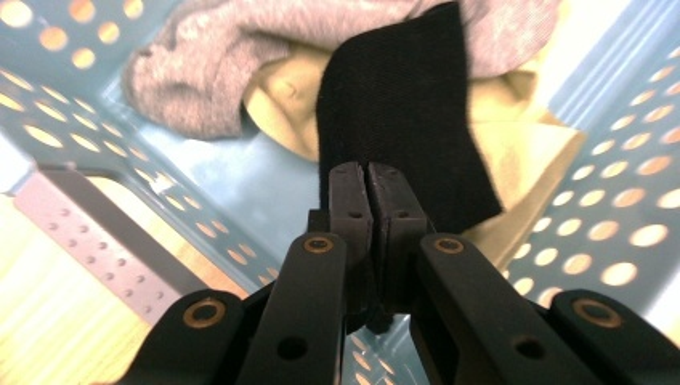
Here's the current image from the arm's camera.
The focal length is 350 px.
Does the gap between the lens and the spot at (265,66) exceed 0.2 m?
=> No.
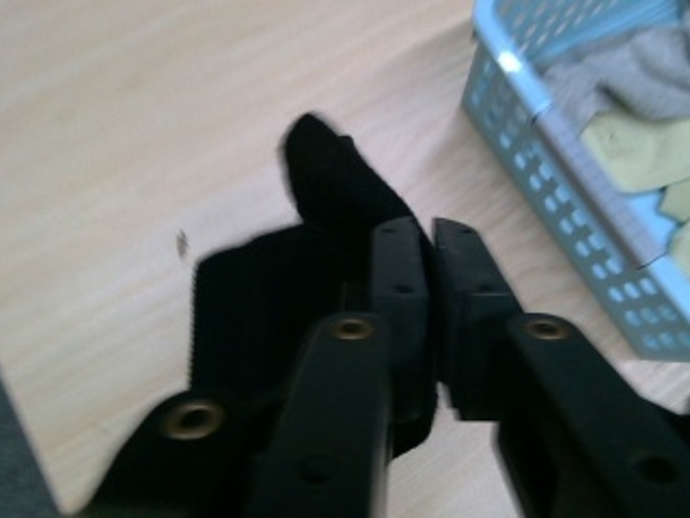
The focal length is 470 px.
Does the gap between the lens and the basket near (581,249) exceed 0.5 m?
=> No.
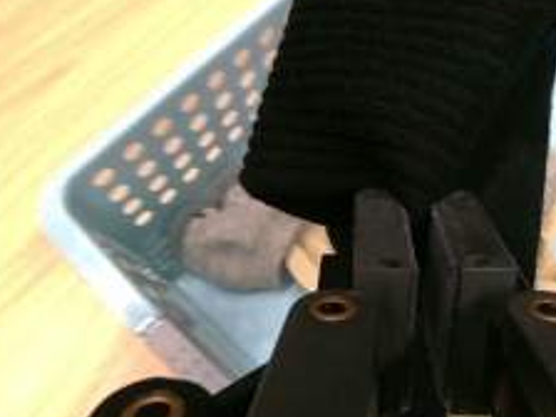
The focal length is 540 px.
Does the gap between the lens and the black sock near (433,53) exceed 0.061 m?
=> Yes.
